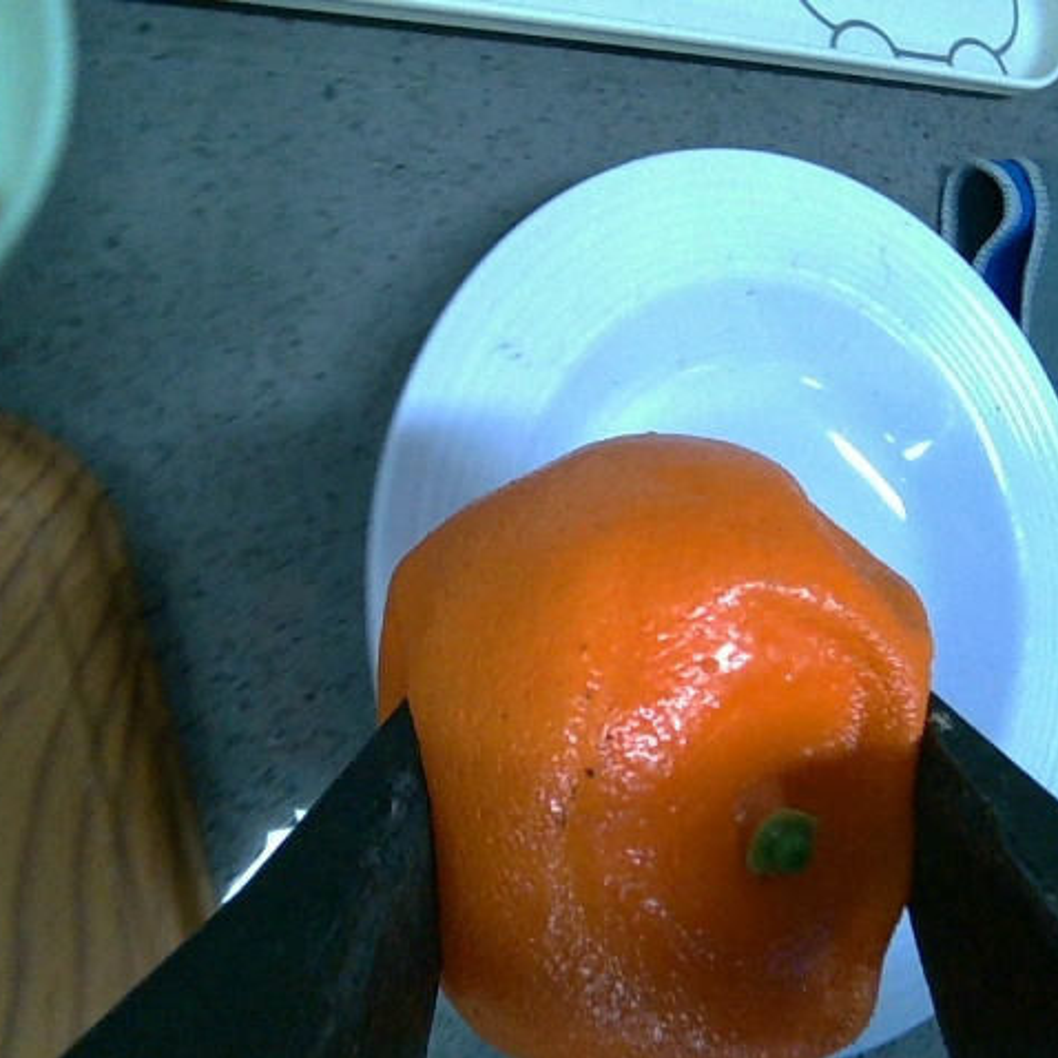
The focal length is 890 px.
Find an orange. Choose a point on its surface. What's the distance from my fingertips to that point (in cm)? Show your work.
Where the fingertips would meet: pixel (662, 730), depth ≈ 10.2 cm
Orange: pixel (660, 747), depth ≈ 7.9 cm
Ahead = object depth − fingertip depth = 7.9 − 10.2 = -2.3 cm
Right of the fingertips ≈ -0.2 cm
Down from the fingertips ≈ -0.3 cm
Straight-line distance = √(ahead² + right² + down²) = √((-2.3)² + (-0.2)² + (-0.3)²) = 2.3 cm
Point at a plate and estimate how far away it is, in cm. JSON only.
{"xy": [764, 355], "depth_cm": 23.8}
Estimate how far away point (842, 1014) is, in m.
0.09
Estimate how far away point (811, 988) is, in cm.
8.7
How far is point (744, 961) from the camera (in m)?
0.08
